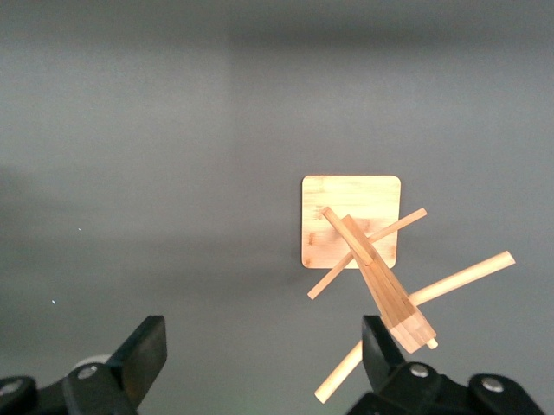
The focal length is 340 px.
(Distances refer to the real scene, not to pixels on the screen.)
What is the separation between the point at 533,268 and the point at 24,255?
0.92m

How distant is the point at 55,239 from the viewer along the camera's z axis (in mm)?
606

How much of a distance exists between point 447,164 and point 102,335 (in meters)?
0.70

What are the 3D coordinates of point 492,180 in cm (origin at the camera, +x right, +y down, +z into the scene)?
(35.5, -4.8, 55.3)

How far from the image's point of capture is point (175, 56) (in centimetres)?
53.8

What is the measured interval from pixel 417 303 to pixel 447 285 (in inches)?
1.05

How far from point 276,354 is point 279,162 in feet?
1.18

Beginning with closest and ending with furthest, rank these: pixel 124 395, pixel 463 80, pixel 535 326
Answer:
pixel 124 395
pixel 463 80
pixel 535 326

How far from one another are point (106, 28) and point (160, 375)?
630mm

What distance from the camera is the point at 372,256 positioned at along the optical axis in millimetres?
362

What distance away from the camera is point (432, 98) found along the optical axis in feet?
1.75

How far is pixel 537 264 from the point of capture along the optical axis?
57.7 centimetres

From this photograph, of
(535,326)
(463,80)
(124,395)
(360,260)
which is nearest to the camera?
(124,395)

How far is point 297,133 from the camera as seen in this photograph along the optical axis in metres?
0.55

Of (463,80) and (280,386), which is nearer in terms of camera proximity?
(463,80)

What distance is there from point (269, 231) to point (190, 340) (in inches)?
10.38

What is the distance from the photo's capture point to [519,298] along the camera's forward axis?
59.1cm

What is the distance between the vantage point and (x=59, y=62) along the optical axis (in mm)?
548

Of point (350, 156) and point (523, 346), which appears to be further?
point (523, 346)

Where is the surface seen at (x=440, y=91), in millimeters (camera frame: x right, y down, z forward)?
(256, -188, 530)

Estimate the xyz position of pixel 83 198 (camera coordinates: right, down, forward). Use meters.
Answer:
(-0.348, -0.018, 0.590)

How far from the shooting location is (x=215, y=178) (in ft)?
1.88

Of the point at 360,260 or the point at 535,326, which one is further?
the point at 535,326
